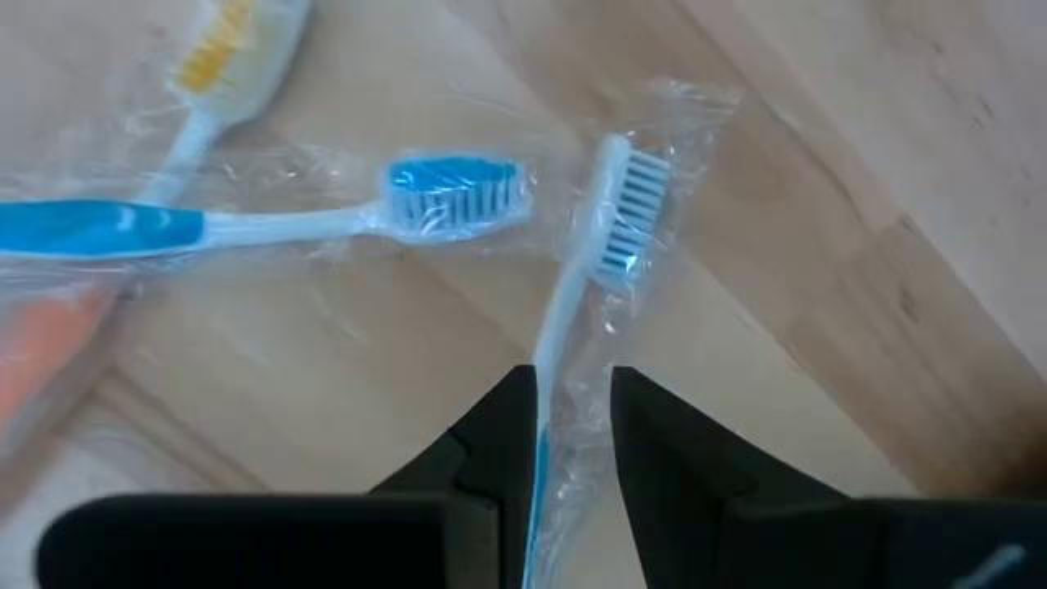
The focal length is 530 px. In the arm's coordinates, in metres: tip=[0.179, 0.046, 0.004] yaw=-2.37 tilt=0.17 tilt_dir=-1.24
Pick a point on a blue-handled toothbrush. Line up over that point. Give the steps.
Blue-handled toothbrush: at (609, 213)
Where the gripper would land: (563, 357)
Error right in the picture: about 0.009 m
Error up in the picture: about 0.035 m
Picture right, in the arm's axes = (cos(yaw), sin(yaw)) = (cos(-2.37), sin(-2.37)) = (-0.717, -0.697)
Picture up, in the arm's axes = (-sin(yaw), cos(yaw)) = (0.697, -0.717)
Move = error right * picture right + error up * picture up = 0.009 * (-0.717, -0.697) + 0.035 * (0.697, -0.717) = (0.018, -0.031) m
New position = tip + move = (0.179, 0.046) + (0.018, -0.031) = (0.197, 0.015) m
Distance to move = sqrt(0.018^2 + (-0.031)^2) = 0.036 m
Lined up before the move (within 0.02 m)? 0.036 >= 0.02, so no
